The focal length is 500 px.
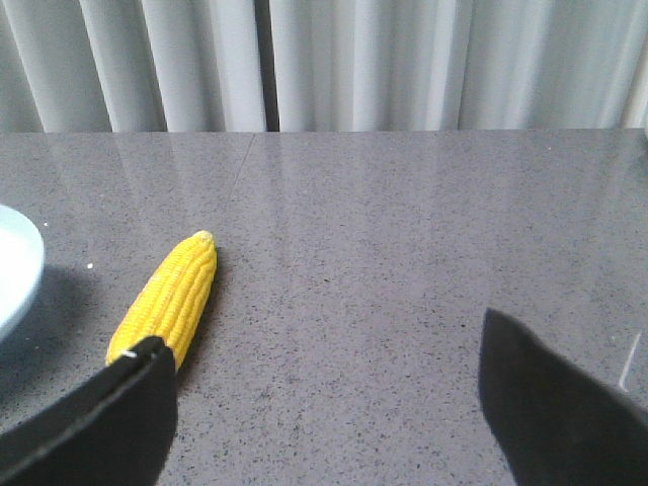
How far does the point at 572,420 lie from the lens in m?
0.079

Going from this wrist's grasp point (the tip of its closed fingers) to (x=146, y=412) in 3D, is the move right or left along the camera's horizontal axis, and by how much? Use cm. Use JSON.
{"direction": "left", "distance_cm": 3.7}

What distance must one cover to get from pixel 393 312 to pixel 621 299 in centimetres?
19.5

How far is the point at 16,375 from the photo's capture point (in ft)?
1.212

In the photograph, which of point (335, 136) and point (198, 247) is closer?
point (198, 247)

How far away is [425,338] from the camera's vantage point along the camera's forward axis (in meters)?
0.396

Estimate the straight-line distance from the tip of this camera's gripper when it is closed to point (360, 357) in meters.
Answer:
0.273

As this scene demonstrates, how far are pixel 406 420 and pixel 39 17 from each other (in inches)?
27.98

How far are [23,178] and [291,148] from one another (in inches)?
13.75

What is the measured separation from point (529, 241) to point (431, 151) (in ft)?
0.746

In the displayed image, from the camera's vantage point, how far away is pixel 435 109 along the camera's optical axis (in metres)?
0.742

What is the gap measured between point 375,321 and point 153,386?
0.323 metres

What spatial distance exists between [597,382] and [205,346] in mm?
342

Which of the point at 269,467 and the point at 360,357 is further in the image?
the point at 360,357

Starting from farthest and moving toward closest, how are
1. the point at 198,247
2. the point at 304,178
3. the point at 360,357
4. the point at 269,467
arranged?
1. the point at 304,178
2. the point at 198,247
3. the point at 360,357
4. the point at 269,467

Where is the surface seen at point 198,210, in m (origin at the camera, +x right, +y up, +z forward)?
(-0.140, 0.024, 0.572)

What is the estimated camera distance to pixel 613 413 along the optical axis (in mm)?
76

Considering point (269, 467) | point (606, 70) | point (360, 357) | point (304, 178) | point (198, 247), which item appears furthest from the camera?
point (606, 70)

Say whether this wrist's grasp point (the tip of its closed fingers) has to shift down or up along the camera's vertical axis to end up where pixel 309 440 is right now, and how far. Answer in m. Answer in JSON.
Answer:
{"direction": "down", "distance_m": 0.103}

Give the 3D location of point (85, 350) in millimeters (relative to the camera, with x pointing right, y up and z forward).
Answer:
(-182, -93, 389)

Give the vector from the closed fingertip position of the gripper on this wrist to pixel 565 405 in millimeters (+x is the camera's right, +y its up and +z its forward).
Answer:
(36, 4, -36)

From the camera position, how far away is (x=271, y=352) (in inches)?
15.19

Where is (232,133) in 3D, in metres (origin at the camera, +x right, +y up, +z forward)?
(-0.135, 0.149, 0.760)

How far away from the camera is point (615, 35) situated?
67.7 cm

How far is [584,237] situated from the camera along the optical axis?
506 mm

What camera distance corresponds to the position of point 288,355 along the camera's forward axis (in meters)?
0.384

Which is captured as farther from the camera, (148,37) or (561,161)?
(148,37)
